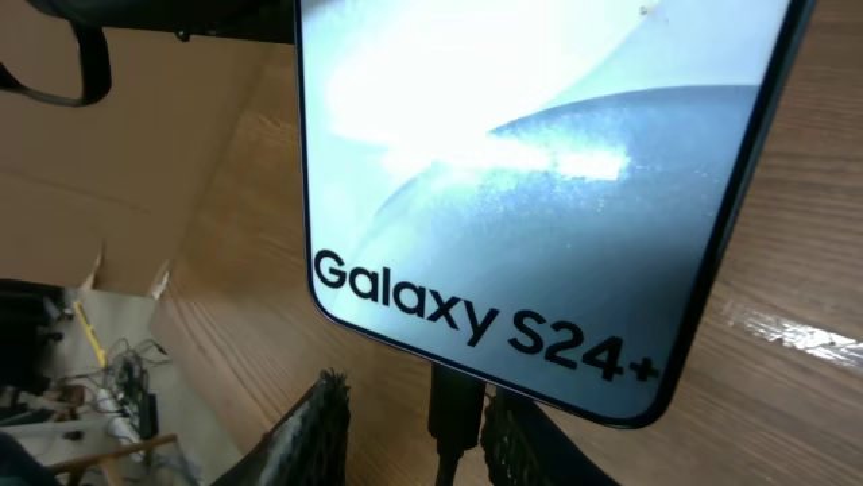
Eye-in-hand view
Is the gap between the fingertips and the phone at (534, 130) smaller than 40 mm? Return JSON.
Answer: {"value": false}
